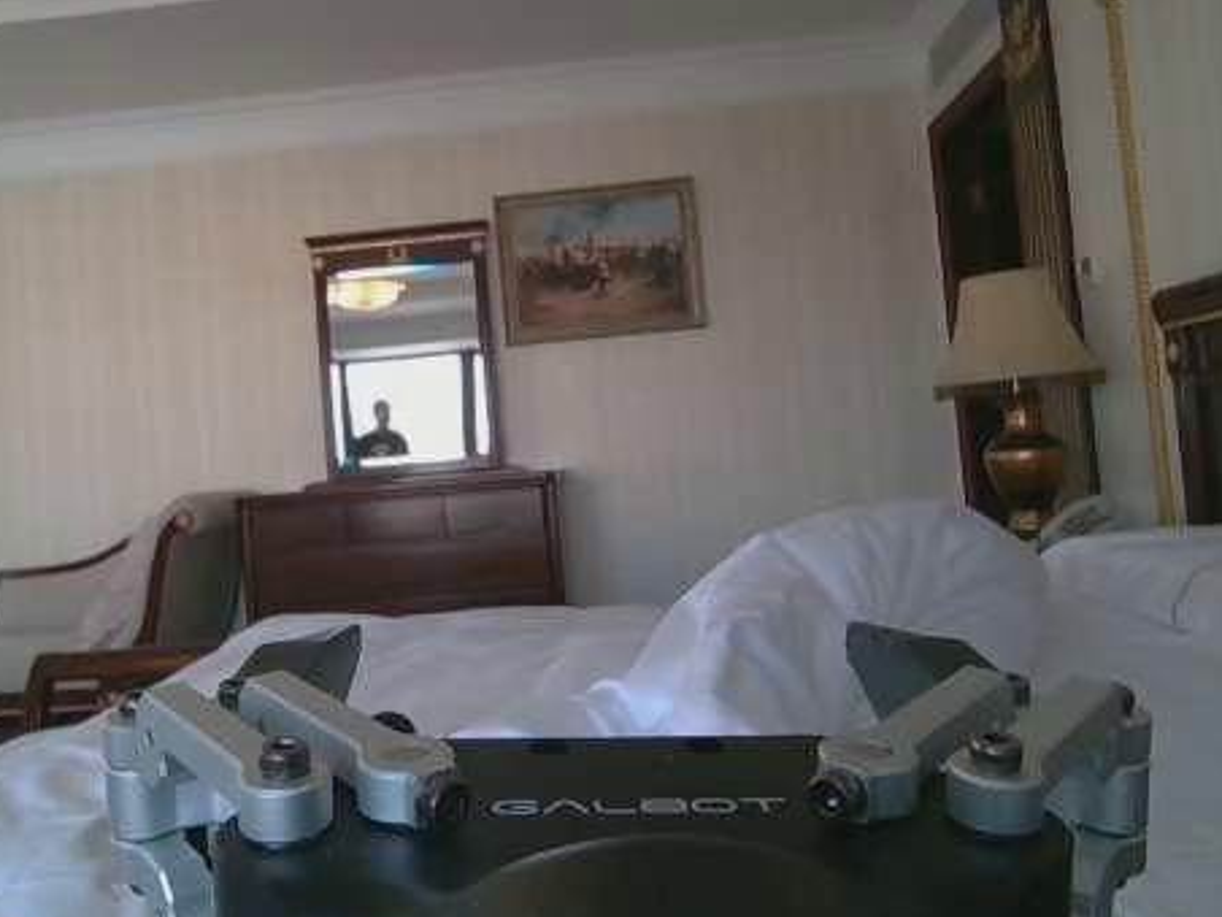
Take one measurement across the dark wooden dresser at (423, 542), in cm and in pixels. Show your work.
Actual size ~ 112.2 cm
Edge pixels: (244, 555), (557, 534)
Size in pixels = sqrt((557 - 244)**2 + (555 - 534)**2) = 314 px
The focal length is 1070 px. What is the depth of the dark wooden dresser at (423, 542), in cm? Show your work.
Distance from the camera = focal length * actual size / size in pixels = 1070 * 112.2 / 314 = 382.3 cm
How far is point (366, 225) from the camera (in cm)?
430.0
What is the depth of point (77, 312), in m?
4.363
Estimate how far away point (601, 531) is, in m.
4.180
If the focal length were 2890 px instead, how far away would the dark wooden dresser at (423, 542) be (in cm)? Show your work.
Distance from the camera = focal length * actual size / size in pixels = 2890 * 112.2 / 314 = 1032.7 cm
